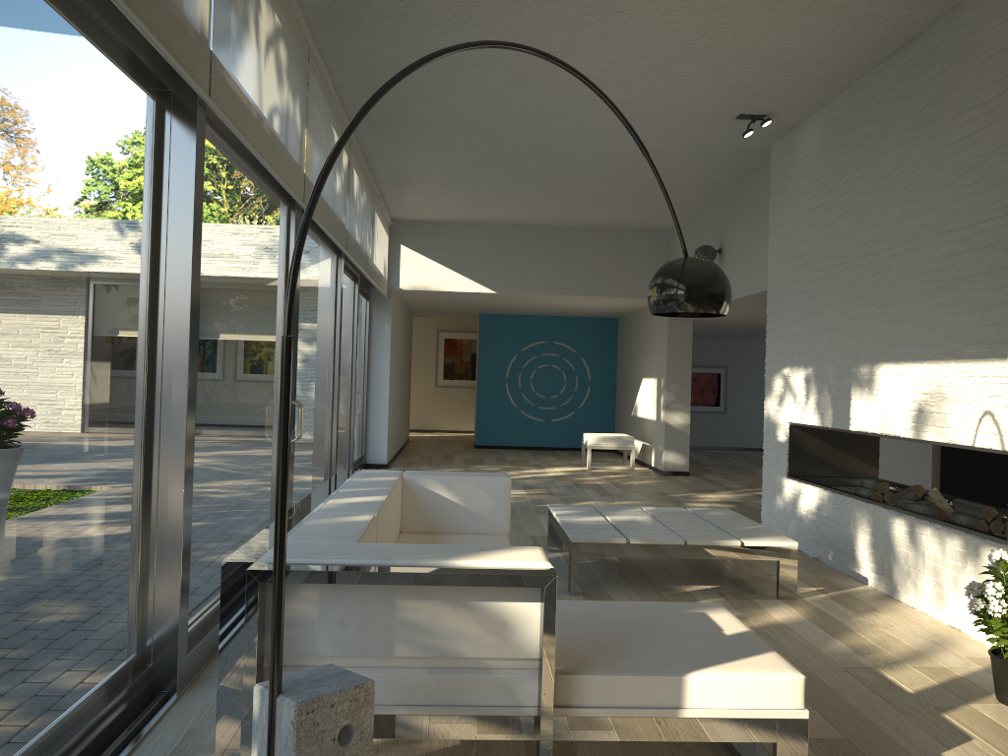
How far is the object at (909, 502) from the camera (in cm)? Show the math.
Edges: (894, 502), (929, 505)
Physical size ~ 20.5 cm
Apparent size = sqrt((929 - 894)**2 + (505 - 502)**2) = 35 px
Focal length ~ 870 px
Distance = focal length * physical size / apparent size = 870 * 20.5 / 35 = 509.6 cm
